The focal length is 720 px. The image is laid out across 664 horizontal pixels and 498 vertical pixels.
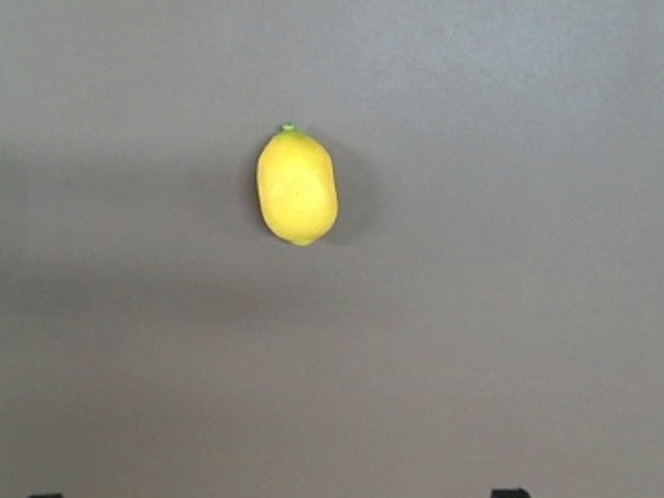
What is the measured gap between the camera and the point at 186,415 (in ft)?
2.10

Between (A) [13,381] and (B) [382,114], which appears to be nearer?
(B) [382,114]

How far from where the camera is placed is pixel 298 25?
22.11 inches

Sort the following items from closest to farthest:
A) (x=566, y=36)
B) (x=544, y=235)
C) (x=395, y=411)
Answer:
(x=566, y=36) → (x=544, y=235) → (x=395, y=411)

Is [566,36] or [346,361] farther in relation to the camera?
[346,361]

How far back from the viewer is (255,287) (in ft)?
2.01

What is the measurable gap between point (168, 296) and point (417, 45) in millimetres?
293

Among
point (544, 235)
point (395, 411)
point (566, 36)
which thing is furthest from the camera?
point (395, 411)

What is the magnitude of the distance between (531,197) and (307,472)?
1.023 ft

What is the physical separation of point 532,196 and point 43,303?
0.42m

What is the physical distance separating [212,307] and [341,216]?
13.5cm

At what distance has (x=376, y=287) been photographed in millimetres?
609

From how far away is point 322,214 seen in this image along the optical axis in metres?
0.54

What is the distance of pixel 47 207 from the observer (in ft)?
1.97

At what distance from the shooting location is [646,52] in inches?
22.05

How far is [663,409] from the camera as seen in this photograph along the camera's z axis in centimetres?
62.8

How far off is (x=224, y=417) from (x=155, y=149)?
24.2 centimetres

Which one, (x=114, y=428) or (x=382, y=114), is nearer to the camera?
(x=382, y=114)

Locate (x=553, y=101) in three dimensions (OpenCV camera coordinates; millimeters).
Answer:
(176, -118, 570)

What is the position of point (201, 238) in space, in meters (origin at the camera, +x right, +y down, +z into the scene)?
(-0.109, -0.009, 0.603)

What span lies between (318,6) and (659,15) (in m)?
0.26

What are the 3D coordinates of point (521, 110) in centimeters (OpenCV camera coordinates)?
(15.1, -11.0, 57.2)

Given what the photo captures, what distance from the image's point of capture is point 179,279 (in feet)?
2.01
